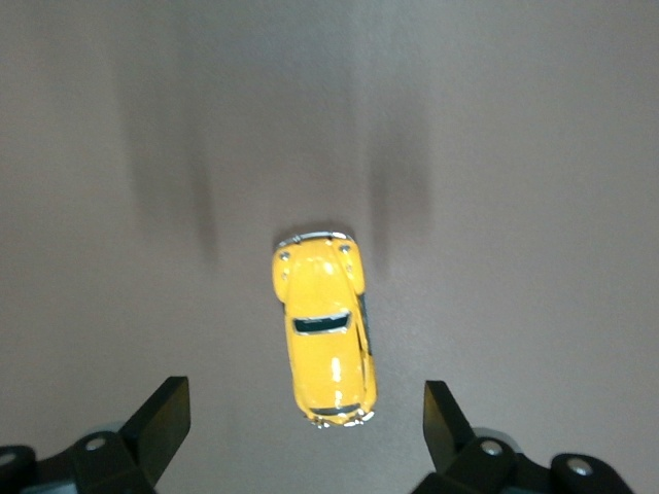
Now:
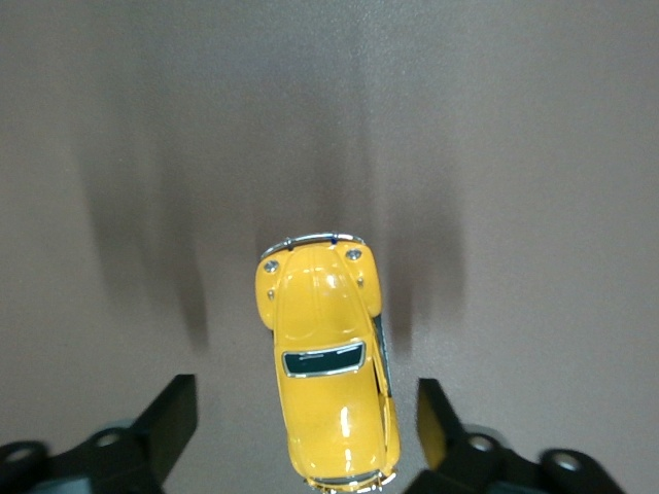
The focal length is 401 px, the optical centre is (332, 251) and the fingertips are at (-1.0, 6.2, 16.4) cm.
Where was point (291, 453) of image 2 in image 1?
[297, 392]
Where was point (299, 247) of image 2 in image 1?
[305, 242]
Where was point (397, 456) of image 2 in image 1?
[374, 399]
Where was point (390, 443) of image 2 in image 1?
[369, 387]
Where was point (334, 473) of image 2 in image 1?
[327, 406]
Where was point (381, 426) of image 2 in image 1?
[362, 373]
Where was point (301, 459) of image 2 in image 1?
[304, 397]
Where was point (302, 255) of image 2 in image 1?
[307, 248]
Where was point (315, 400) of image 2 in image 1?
[314, 351]
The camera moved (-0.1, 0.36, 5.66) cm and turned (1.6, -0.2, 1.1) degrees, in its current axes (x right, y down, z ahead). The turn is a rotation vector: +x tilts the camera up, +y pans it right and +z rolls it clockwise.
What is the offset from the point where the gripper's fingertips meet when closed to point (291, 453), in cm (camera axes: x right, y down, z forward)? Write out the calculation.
Same point in image 1: (297, 392)
Lens distortion: small
With the camera's turn undone = (297, 392) rotated by (-1.6, 0.2, -1.1) degrees = (301, 405)
Shift in y = 405 - 453 = -48 px
Pixels from centre = 405 - 251 = 154 px
Depth = (focal length * move down - pixels from centre * move ahead) / shift = (401 * 0.36 - 154 * 5.66) / (-48) = (144.36 - 871.64) / (-48) = -727.28 / (-48) = 15.2 cm
Right of the camera = (x - centre x) * depth / focal length = (291 - 332) * 15.2 / 401 = -1.6 cm
Down from the camera = (y - centre y) * depth / focal length = (453 - 251) * 15.2 / 401 = 7.7 cm
From the fingertips = (right, down, depth) - fingertips = (-1.6, 7.7, 15.2) - (-1.0, 6.2, 16.4) = (-0.6, 1.5, -1.2) cm
Between the fingers? maybe
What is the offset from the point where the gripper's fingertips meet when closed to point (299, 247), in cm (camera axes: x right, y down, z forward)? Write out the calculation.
Same point in image 1: (305, 242)
Lens distortion: small
With the camera's turn undone = (305, 242) rotated by (-1.6, 0.2, -1.1) degrees = (306, 254)
Shift in x = 306 - 299 = 7 px, too small to triangulate
Depth ≈ 15.0 cm
Right of the camera = (x - centre x) * depth / focal length = (299 - 332) * 15.0 / 401 = -1.2 cm
Down from the camera = (y - centre y) * depth / focal length = (247 - 251) * 15.0 / 401 = -0.1 cm
From the fingertips = (right, down, depth) - fingertips = (-1.2, -0.1, 15.0) - (-1.0, 6.2, 16.4) = (-0.2, -6.3, -1.4) cm
Between the fingers? no
